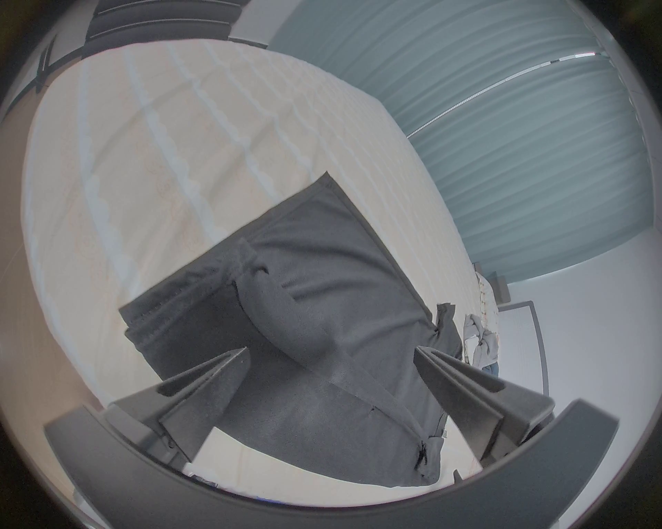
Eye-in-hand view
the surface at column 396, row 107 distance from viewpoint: 100.7cm.
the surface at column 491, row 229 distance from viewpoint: 119.0cm.
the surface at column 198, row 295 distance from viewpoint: 10.7cm.
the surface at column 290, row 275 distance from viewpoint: 16.4cm.
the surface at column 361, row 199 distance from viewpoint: 29.1cm.
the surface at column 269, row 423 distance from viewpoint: 11.0cm.
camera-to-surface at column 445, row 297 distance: 46.6cm.
